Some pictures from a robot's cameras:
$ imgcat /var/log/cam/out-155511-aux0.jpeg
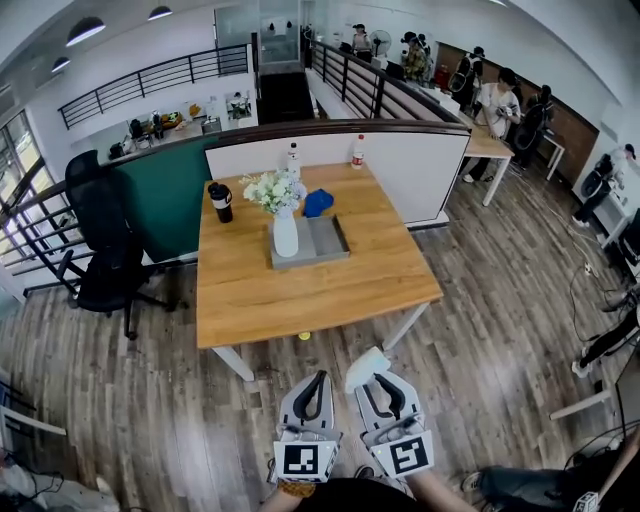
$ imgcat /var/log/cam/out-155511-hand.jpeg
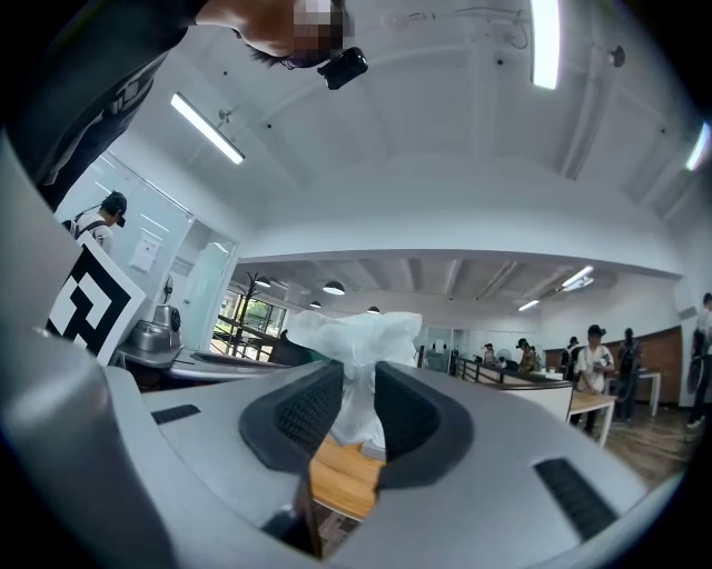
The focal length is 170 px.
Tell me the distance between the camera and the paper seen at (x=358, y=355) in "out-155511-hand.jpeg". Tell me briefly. Estimated at 0.10 metres.
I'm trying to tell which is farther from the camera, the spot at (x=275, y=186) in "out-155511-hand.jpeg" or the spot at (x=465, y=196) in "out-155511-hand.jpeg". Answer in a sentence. The spot at (x=275, y=186) in "out-155511-hand.jpeg" is more distant.
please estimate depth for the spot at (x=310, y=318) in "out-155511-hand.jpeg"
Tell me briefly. About 0.11 metres from the camera.
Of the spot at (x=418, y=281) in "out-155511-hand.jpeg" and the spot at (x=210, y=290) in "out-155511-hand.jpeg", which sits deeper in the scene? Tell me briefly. the spot at (x=418, y=281) in "out-155511-hand.jpeg"
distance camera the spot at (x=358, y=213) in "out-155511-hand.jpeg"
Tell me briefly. 2.05 metres.
